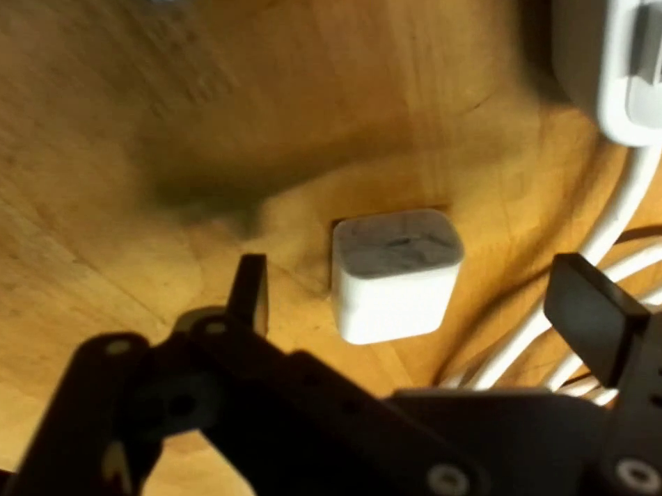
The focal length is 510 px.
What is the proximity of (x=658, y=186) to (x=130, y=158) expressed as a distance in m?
0.192

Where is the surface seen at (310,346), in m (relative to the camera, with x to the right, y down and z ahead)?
(-0.010, 0.045, 0.236)

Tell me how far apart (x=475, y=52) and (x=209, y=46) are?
0.224 ft

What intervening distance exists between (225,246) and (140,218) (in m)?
0.030

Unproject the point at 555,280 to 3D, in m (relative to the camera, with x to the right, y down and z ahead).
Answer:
(0.069, 0.010, 0.158)

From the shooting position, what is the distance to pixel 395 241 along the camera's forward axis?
0.547ft

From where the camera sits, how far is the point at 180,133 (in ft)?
0.445

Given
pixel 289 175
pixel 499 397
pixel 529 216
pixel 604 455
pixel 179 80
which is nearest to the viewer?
pixel 604 455

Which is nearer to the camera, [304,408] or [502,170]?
[304,408]

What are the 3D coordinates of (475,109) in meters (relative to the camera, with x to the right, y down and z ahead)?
(0.042, -0.040, 0.150)

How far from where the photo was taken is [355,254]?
0.535 ft

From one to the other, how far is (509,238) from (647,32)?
104 millimetres

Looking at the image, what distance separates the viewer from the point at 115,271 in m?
0.172

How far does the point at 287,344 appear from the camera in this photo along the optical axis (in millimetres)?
230

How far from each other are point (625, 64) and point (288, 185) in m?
0.092

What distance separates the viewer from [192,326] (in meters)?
0.112

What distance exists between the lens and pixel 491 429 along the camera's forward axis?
3.38 inches

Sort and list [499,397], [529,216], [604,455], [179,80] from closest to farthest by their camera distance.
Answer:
[604,455] < [499,397] < [179,80] < [529,216]

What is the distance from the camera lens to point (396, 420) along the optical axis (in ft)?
0.249

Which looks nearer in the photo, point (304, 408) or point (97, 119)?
point (304, 408)

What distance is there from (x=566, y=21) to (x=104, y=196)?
0.130 meters

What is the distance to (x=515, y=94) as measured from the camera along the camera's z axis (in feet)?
0.488

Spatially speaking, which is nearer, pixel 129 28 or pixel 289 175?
pixel 129 28
